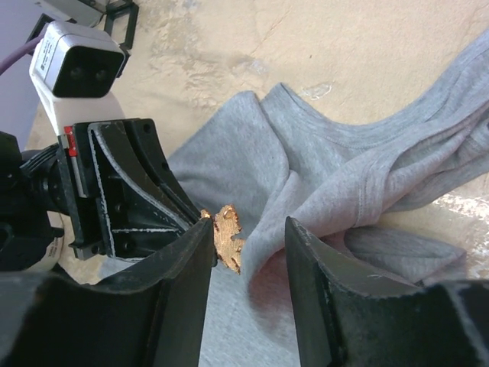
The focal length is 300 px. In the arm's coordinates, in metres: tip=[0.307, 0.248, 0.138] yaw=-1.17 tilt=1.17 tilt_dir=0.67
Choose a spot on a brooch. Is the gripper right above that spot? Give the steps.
Brooch: at (228, 238)
Spot straight below the gripper: (267, 227)
Error right in the image ≈ -0.034 m
Error up in the image ≈ -0.004 m
Image right, in the arm's axes = (cos(yaw), sin(yaw)) = (cos(-1.17), sin(-1.17)) = (0.390, -0.921)
Image up, in the arm's axes = (-sin(yaw), cos(yaw)) = (0.921, 0.390)
Move = error right · image right + error up · image up = -0.034 · (0.390, -0.921) + (-0.004) · (0.921, 0.390) = (-0.017, 0.030) m
New position = tip + move = (0.307, 0.248) + (-0.017, 0.030) = (0.290, 0.278) m
Distance to move = √((-0.017)² + 0.030²) = 0.034 m
Lined up (within 0.02 m)? 0.034 ≥ 0.02, so no
